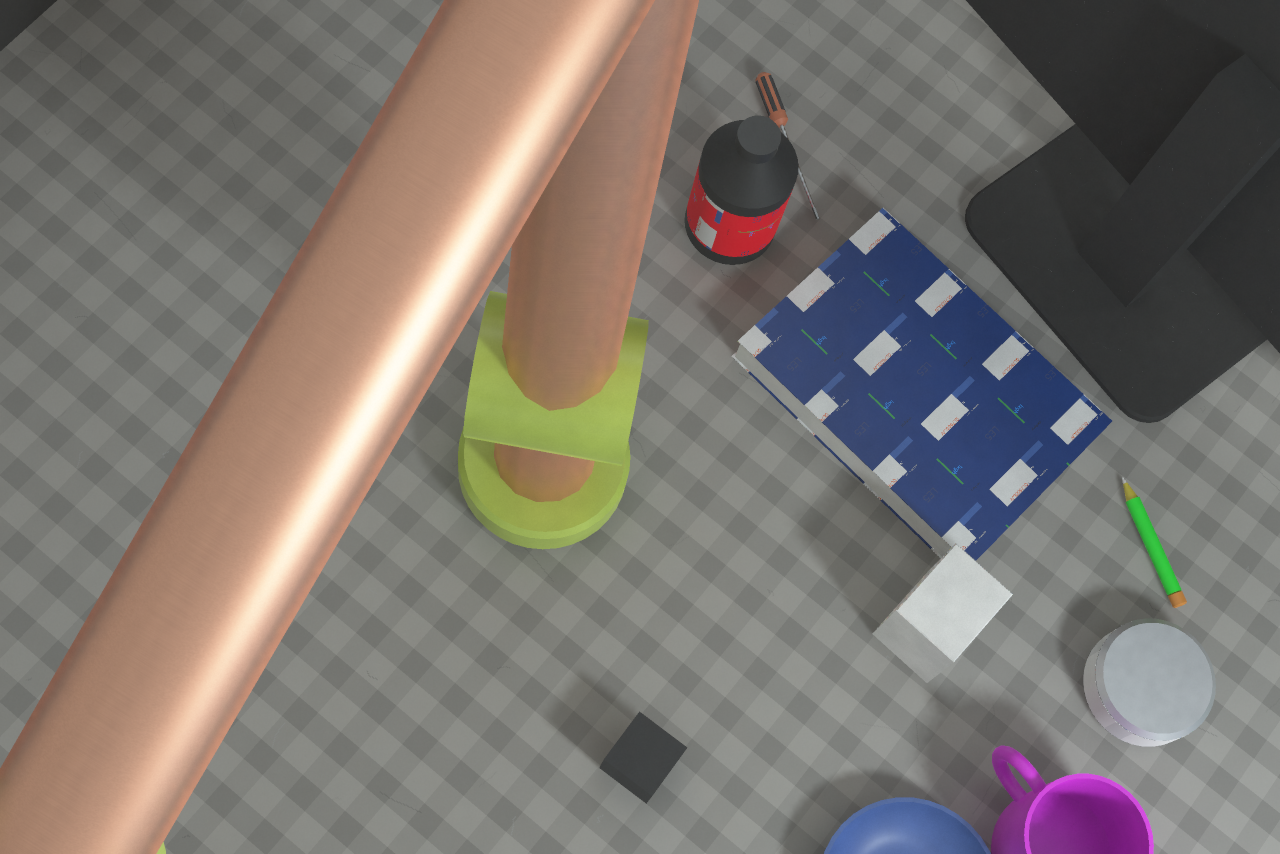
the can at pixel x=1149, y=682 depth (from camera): 1.27 m.
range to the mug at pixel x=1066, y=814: 1.26 m.
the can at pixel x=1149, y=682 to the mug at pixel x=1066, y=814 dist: 0.11 m.
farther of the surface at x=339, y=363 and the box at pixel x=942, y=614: The box at pixel x=942, y=614.
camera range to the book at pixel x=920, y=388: 1.32 m.
